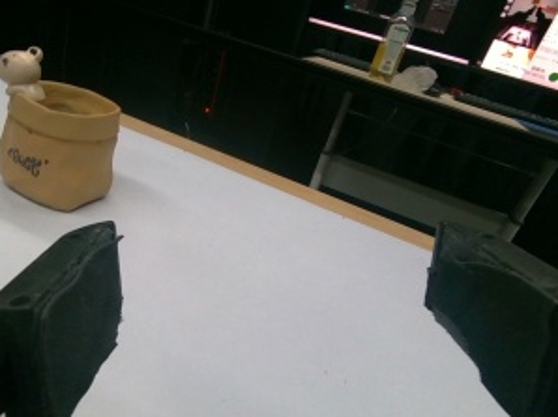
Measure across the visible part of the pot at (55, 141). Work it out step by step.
True span: about 8.3 cm
Edge pixels: (3, 130), (119, 126)
Apparent span = sqrt((119 - 3)^2 + (130 - 126)^2) = 116 px
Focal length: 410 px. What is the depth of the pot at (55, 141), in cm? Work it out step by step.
Depth = focal length * true span / apparent span = 410 * 8.3 / 116 = 29.3 cm
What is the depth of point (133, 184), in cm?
37.5
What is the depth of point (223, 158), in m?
0.56
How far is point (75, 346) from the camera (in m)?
0.07
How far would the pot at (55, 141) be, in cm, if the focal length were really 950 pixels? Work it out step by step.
Depth = focal length * true span / apparent span = 950 * 8.3 / 116 = 68.0 cm
